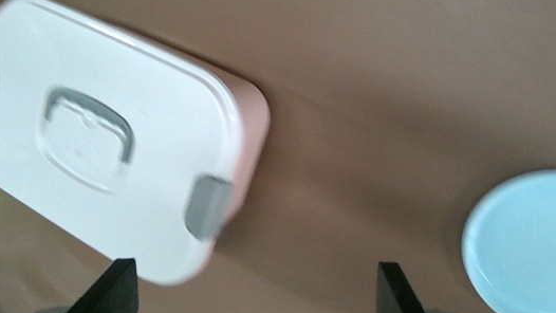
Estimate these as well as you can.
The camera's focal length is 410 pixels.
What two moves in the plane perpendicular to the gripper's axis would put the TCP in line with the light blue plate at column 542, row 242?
Right 287 mm / down 101 mm

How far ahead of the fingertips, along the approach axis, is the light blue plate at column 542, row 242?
260 mm

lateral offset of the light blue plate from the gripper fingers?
Right 287 mm

